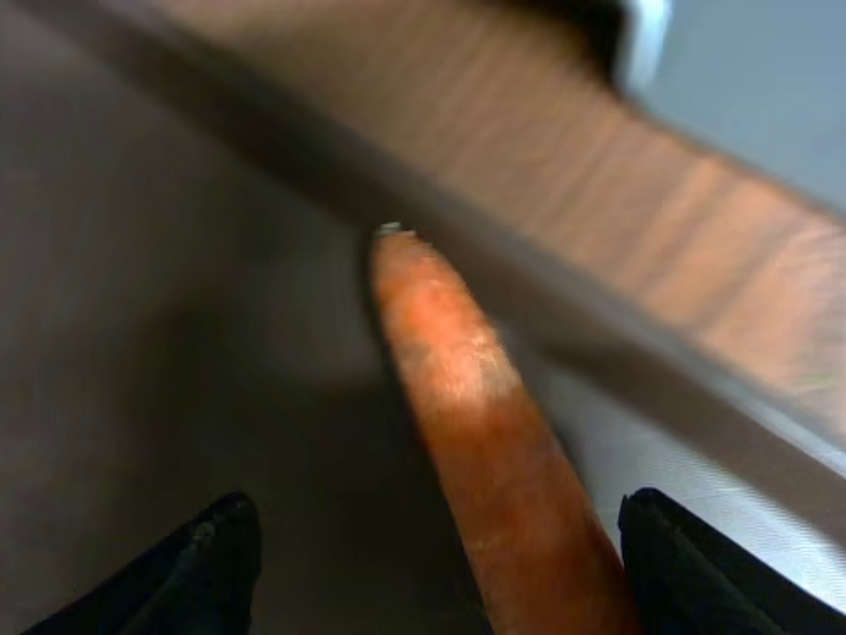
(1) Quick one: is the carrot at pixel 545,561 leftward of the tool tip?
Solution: Nope.
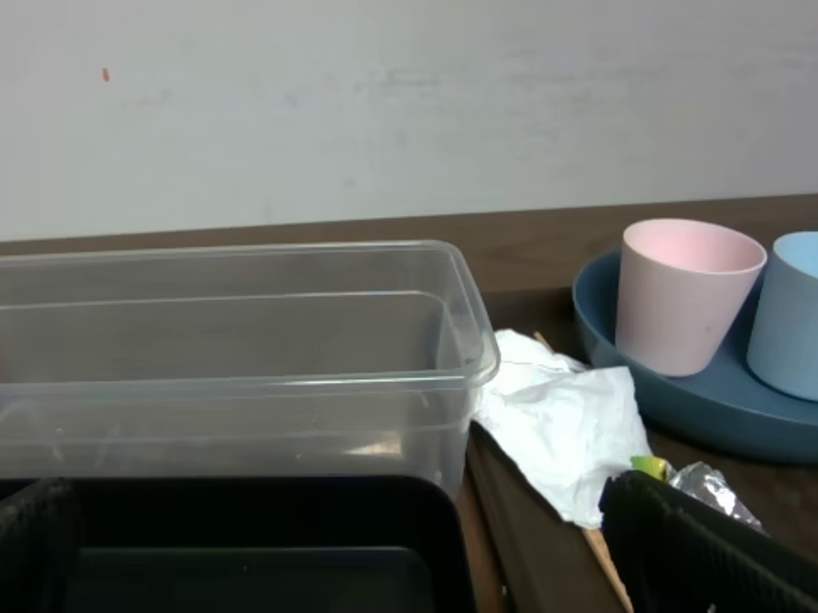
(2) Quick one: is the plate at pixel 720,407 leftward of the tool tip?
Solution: Nope.
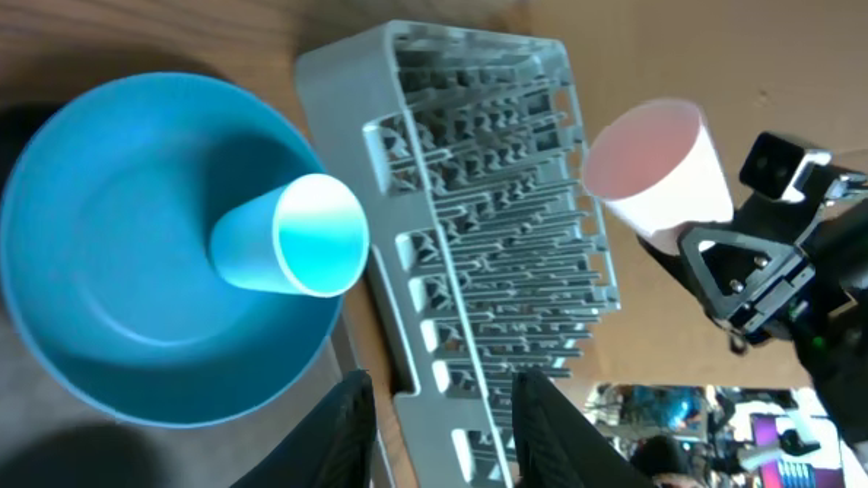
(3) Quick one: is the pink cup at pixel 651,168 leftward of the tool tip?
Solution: Nope.
